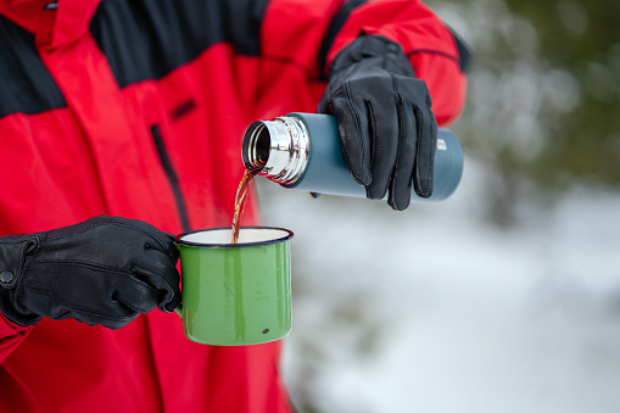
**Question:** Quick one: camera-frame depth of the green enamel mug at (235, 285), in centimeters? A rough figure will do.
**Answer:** 58 cm

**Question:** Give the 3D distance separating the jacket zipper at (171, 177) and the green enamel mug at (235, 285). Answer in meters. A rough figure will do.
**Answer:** 0.19 m

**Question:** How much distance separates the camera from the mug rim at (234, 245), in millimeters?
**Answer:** 575 mm

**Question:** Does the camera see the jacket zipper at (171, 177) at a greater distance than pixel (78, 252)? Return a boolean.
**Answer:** true

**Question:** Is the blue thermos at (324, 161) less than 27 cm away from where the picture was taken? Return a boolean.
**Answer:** false

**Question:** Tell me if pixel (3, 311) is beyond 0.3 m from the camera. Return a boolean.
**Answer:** true

